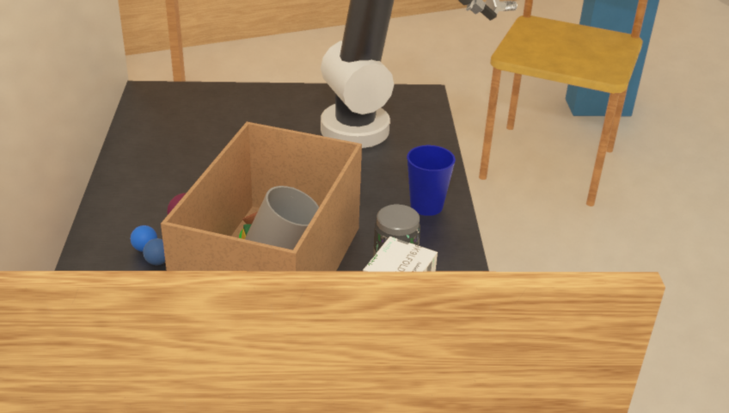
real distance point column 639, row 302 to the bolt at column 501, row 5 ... 4 ft
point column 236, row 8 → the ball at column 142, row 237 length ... 9 ft
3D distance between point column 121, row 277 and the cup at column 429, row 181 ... 3 ft
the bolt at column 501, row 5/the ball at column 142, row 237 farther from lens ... The bolt
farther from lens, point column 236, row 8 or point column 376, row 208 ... Point column 236, row 8
